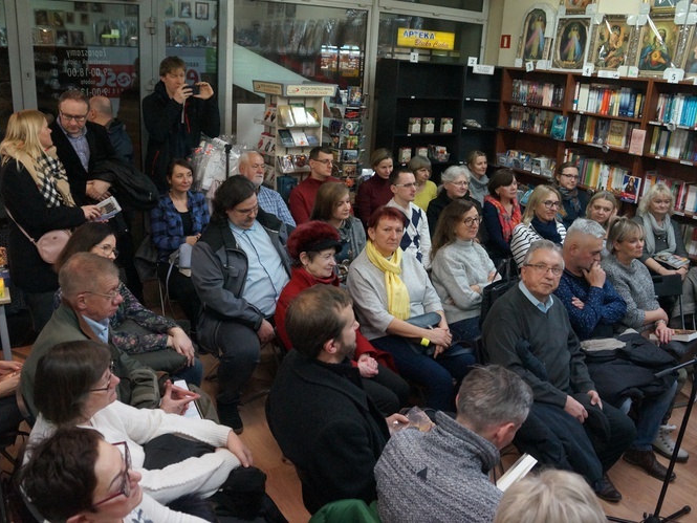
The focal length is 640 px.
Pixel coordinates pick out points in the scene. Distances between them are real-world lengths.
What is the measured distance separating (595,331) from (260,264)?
2.03 m

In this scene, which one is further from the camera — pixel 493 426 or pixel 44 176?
pixel 44 176

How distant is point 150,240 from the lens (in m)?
4.60

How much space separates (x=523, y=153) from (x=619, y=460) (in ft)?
16.6

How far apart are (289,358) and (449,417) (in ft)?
2.35

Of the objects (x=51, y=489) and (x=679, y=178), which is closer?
(x=51, y=489)

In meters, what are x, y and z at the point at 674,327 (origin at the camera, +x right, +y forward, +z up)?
(2.35, 4.65, -0.48)

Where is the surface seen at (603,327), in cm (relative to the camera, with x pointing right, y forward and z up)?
(150, 379, -39)

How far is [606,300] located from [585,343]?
1.24 ft

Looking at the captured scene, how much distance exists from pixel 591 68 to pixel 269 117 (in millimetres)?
3555

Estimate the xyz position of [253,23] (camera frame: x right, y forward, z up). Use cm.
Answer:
(-99, 661, 247)

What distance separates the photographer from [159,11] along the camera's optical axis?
5.97 metres

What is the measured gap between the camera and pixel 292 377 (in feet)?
7.63

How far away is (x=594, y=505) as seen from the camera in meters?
1.46

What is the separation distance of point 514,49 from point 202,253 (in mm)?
5928

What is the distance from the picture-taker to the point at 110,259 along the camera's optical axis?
3.03 metres

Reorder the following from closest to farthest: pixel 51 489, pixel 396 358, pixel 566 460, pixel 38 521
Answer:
pixel 51 489 → pixel 38 521 → pixel 566 460 → pixel 396 358

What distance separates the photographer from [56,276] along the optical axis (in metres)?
3.68

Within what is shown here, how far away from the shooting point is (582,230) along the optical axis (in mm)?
3629

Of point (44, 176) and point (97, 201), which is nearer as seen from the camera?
point (44, 176)

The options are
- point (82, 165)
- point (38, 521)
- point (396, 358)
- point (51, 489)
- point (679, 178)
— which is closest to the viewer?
point (51, 489)

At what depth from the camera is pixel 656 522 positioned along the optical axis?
9.73ft

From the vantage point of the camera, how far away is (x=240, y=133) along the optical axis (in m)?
6.64
